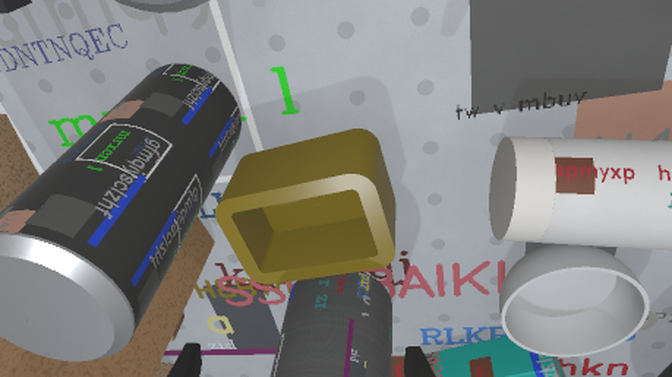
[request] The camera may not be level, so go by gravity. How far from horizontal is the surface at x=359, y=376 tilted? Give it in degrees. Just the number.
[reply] 90
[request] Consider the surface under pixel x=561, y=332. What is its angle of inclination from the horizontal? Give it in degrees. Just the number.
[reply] 75
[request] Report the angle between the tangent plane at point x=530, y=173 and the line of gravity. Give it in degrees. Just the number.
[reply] 39
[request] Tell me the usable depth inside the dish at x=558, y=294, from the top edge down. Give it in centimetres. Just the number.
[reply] 2.3
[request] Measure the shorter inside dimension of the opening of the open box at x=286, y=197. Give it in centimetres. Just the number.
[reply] 4.0
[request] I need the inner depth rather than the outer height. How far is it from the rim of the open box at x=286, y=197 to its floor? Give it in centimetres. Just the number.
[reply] 3.3
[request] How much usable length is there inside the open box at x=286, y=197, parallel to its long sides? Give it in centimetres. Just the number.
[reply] 6.2
